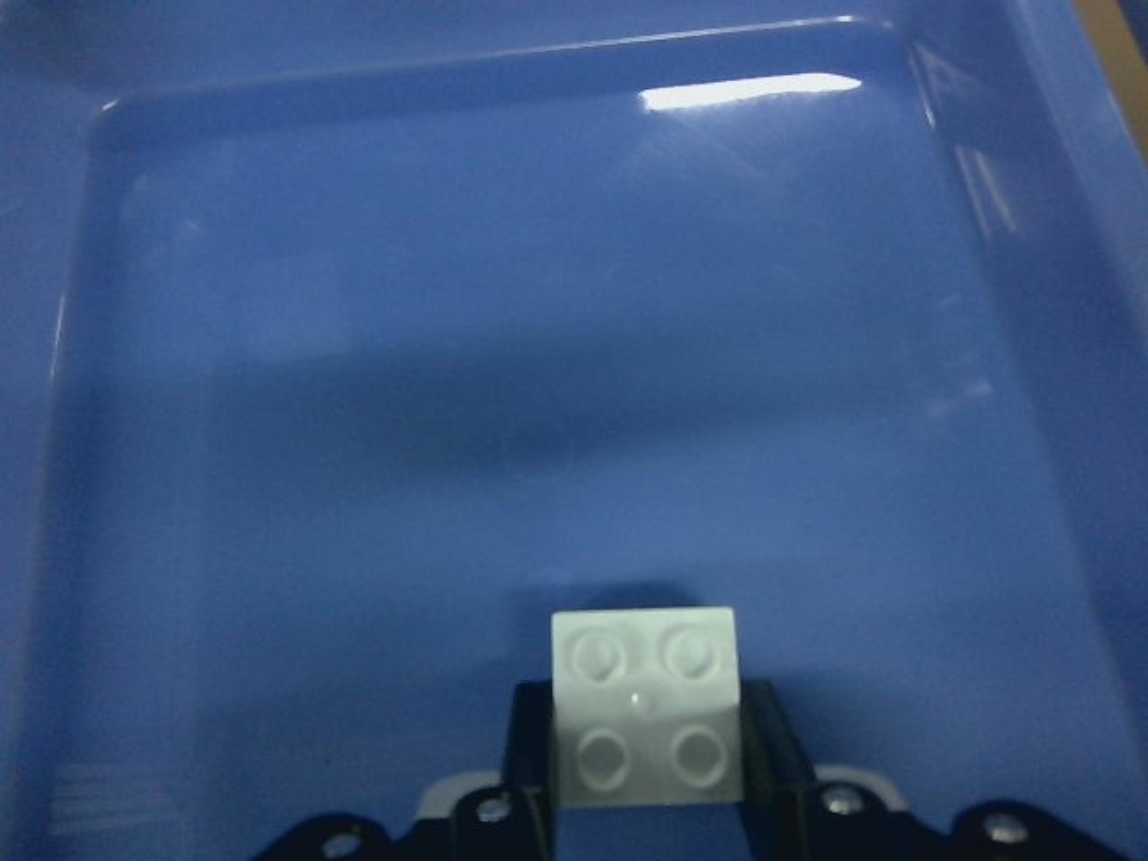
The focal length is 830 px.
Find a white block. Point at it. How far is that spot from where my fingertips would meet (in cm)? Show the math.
Where the fingertips would meet: at (643, 732), depth ≈ 16.0 cm
White block: at (648, 689), depth ≈ 14.1 cm
Ahead = object depth - fingertip depth = 14.1 - 16.0 = -1.9 cm
Right of the fingertips ≈ -0.1 cm
Down from the fingertips ≈ -1.4 cm
Total distance = √(ahead² + right² + down²) = √((-1.9)² + (-0.1)² + (-1.4)²) = 2.4 cm
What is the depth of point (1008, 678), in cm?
16.1
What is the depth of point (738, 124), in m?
0.21
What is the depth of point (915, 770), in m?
0.16
